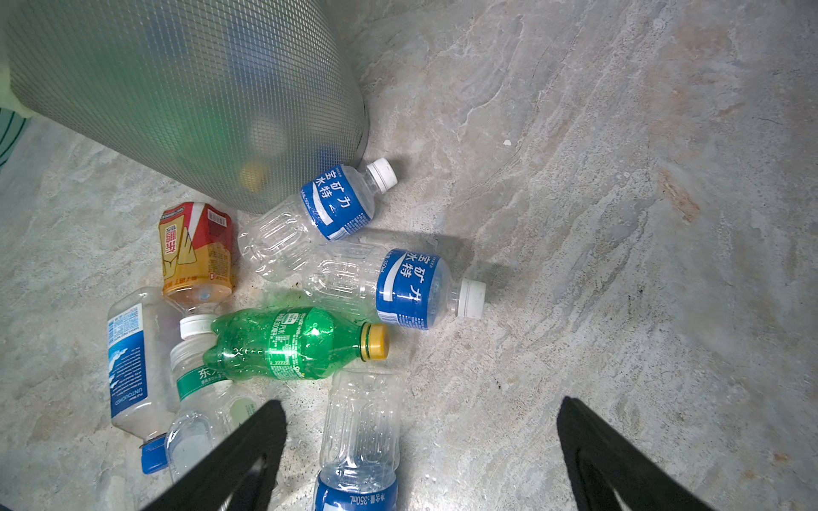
### Sweeping the green bottle at 283,343 farther from the flat bottle at 128,362: fingers go on which side of the green bottle at 283,343, right or left, in the camera view?
A) right
B) left
B

### If I'm looking into the lens and want the green bottle at 283,343 moved next to the flat bottle at 128,362, do I move it to my left or right?
A) right
B) left
A

